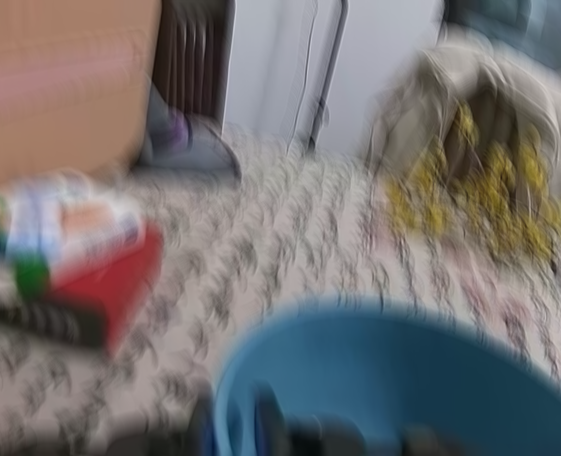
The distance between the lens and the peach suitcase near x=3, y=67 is 27 centimeters.
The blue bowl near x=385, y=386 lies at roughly 20 centimeters from the camera.
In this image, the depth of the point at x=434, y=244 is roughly 55 centimeters.
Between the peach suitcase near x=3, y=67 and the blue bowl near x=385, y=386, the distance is 28 centimeters.
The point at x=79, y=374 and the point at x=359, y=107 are 172 centimeters apart.
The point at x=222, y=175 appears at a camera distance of 56 centimeters.
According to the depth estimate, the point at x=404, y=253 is 50 centimeters from the camera.
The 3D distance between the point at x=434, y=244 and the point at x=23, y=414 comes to 45 centimeters.
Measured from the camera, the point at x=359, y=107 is 184 centimeters away.
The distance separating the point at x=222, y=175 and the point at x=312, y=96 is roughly 135 centimeters.
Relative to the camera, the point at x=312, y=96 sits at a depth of 182 centimeters.
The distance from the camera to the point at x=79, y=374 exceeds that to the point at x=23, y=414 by 4 centimeters.
